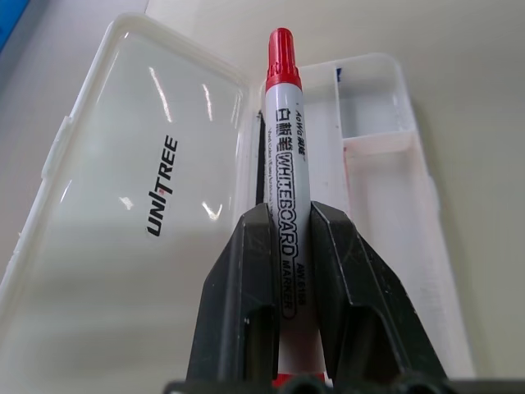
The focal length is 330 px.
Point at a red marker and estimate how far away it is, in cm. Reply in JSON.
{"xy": [287, 156], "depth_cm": 9.9}
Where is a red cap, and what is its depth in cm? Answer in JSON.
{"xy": [283, 70], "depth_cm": 10.9}
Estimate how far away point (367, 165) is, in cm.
17.5
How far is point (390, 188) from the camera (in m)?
0.165
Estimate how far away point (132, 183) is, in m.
0.144
